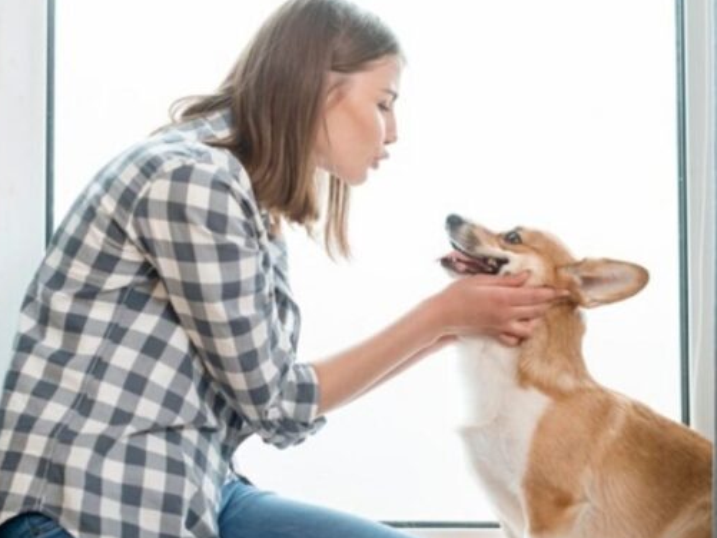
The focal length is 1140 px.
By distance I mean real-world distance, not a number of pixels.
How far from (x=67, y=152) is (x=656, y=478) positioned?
120 cm

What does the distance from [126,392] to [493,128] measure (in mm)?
940

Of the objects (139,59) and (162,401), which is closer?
(162,401)

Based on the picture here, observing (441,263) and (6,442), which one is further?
(441,263)

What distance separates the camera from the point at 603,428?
1.51 metres

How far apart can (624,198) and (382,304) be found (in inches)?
18.3

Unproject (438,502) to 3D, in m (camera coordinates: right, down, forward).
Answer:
(0.14, 0.42, 2.06)

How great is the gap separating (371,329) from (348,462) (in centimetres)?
25

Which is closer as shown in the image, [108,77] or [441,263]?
[441,263]

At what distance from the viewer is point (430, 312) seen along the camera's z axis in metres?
1.50

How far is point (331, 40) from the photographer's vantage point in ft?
4.86

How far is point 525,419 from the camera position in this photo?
151 cm

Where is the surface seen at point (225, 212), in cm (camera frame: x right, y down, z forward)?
(-15, -7, 132)

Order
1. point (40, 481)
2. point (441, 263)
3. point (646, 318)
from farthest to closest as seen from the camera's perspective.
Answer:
point (646, 318)
point (441, 263)
point (40, 481)

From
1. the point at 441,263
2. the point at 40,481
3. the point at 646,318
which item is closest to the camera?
the point at 40,481

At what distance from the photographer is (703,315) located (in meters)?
1.84

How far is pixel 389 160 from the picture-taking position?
6.68 feet

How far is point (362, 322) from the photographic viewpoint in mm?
2075

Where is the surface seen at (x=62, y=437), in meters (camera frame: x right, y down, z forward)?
(-0.35, 0.20, 1.34)

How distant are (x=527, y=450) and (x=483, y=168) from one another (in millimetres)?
679

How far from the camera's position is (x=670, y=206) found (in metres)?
1.98

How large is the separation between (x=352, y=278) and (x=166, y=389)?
29.4 inches

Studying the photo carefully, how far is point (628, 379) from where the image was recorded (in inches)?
78.6
